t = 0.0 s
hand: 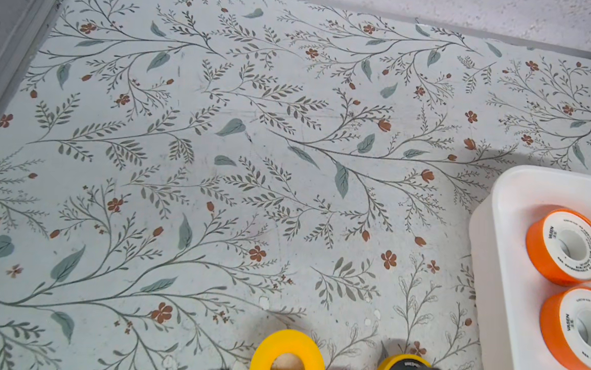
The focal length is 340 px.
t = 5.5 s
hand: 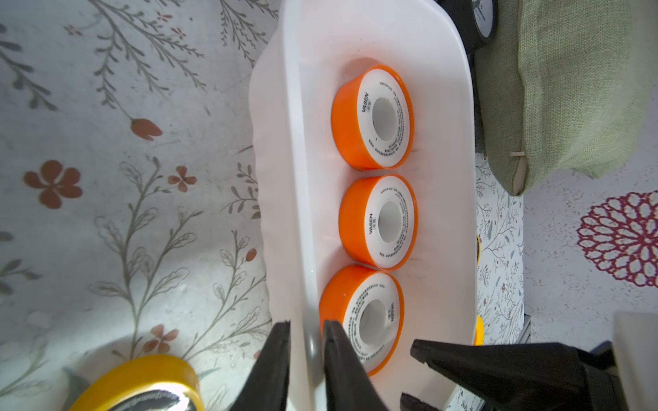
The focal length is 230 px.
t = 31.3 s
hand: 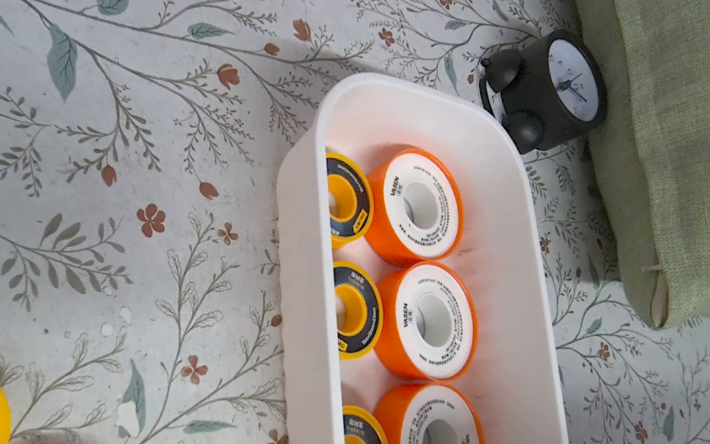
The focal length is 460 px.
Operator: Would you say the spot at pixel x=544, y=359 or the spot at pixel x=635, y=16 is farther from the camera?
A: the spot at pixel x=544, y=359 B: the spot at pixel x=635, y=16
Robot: B: the spot at pixel x=635, y=16
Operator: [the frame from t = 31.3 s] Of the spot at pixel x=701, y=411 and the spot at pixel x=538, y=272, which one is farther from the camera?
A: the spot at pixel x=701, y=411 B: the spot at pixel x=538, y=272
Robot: A: the spot at pixel x=701, y=411
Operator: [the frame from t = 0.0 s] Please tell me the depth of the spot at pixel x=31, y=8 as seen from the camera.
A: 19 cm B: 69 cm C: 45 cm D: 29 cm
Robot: C: 45 cm
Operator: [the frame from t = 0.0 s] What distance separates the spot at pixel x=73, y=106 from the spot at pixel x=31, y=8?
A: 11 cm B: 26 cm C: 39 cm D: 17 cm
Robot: D: 17 cm
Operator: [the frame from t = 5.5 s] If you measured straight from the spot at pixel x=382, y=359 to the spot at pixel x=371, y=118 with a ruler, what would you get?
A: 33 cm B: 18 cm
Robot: B: 18 cm
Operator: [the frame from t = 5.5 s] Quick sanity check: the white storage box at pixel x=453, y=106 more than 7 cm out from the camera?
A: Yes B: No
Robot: A: Yes
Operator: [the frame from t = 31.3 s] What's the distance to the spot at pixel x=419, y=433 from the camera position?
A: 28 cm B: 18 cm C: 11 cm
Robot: A: 28 cm
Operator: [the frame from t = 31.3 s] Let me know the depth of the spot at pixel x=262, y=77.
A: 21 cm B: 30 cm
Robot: B: 30 cm
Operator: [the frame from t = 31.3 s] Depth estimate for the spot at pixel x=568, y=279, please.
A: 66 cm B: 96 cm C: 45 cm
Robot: C: 45 cm
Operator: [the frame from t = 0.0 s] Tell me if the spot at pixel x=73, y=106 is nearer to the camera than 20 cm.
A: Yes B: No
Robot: B: No
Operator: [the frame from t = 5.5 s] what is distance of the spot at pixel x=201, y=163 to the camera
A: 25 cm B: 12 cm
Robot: B: 12 cm
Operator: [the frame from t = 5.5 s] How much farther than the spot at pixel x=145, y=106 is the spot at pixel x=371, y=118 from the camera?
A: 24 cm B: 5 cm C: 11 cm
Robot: B: 5 cm
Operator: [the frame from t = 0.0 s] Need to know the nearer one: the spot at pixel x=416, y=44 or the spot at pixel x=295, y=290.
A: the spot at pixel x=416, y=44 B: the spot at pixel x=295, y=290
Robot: B: the spot at pixel x=295, y=290
